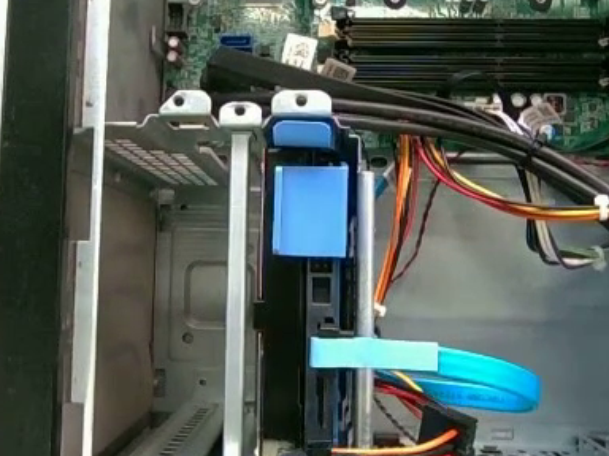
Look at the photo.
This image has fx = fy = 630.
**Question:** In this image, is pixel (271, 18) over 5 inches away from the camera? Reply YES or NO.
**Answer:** YES

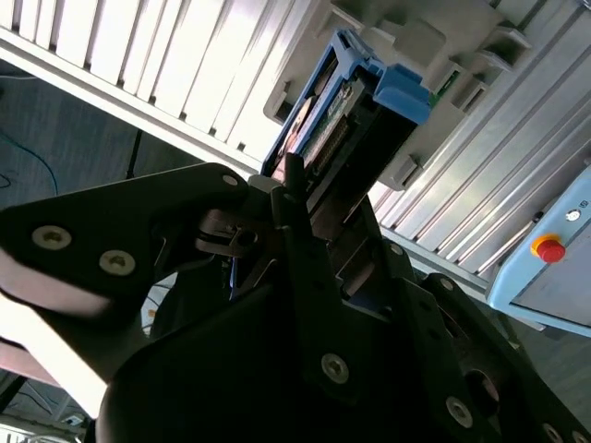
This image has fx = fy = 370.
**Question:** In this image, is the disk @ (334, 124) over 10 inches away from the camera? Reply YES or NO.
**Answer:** NO

